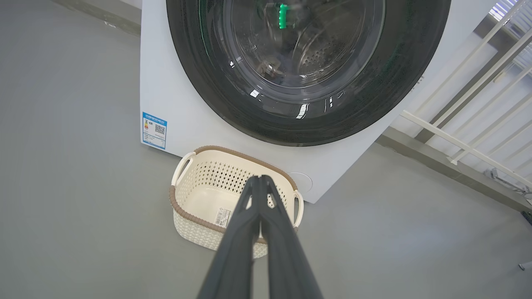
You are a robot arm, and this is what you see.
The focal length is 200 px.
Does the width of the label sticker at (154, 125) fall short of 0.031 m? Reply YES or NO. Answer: NO
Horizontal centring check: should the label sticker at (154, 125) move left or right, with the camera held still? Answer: right
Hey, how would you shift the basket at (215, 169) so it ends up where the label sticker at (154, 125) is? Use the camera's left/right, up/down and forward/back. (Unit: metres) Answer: left by 0.155 m, up by 0.119 m, back by 0.020 m
